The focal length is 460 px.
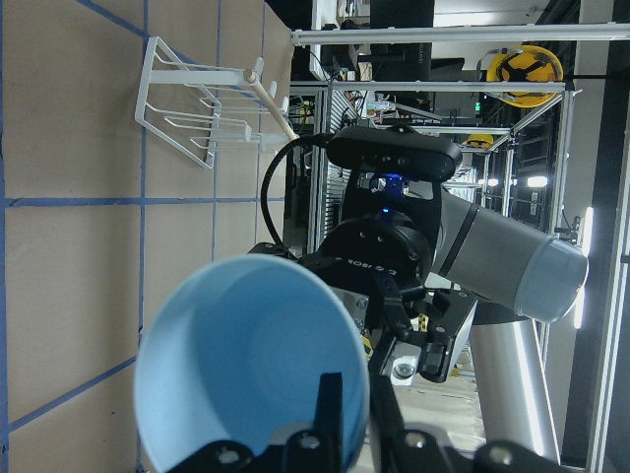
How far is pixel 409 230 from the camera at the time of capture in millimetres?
296

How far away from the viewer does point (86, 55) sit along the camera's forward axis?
1.794 ft

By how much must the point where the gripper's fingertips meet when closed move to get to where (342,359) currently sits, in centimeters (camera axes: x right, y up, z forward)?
(-0.2, 0.4, 4.1)

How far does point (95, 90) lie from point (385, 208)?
445mm

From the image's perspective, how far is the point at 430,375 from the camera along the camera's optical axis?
0.218m

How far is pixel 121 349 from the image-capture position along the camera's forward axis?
0.663 metres

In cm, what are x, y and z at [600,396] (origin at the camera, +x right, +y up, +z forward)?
(80.3, -44.9, 129.0)

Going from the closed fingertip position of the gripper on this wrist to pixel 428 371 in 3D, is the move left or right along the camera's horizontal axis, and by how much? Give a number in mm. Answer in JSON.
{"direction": "right", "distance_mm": 40}

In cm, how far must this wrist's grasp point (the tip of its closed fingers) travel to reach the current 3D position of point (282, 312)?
6.0

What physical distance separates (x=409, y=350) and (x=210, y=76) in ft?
1.795

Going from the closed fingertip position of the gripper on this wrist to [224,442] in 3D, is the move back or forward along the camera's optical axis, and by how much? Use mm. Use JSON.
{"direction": "back", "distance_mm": 51}

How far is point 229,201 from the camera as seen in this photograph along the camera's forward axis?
3.233 ft

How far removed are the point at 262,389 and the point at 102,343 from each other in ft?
1.630

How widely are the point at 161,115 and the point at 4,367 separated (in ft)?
1.350

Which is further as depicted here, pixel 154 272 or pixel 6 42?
pixel 154 272

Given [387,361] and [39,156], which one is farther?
[39,156]

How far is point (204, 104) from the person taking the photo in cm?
83.8

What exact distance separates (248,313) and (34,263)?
0.411 metres

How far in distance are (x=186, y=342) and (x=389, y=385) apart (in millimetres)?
82

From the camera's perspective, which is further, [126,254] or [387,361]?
[126,254]

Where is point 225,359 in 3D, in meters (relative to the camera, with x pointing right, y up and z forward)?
(-0.040, -0.053, 0.199)

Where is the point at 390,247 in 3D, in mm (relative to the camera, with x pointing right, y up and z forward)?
(45, -6, 284)

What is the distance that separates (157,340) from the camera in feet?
0.542

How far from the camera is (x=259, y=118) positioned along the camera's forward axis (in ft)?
3.632

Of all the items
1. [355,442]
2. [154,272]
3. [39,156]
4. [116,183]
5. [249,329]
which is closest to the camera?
[355,442]

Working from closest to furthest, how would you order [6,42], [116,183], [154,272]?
[6,42], [116,183], [154,272]

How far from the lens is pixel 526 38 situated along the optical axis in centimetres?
120.4
